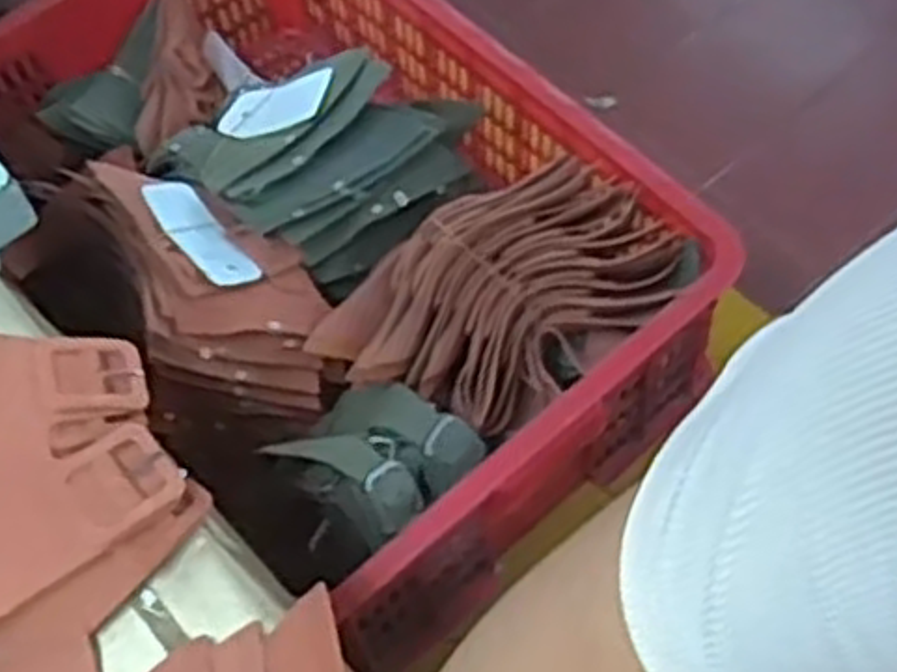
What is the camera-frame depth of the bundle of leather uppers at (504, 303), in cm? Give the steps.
Opposite edges: (347, 384), (600, 172)
True span across the view ≈ 25.6 cm
Apparent span = √((600 − 347)² + (384 − 172)²) = 330 px
Focal length ≈ 1220 px
Depth = focal length × true span / apparent span = 1220 × 25.6 / 330 = 94.6 cm
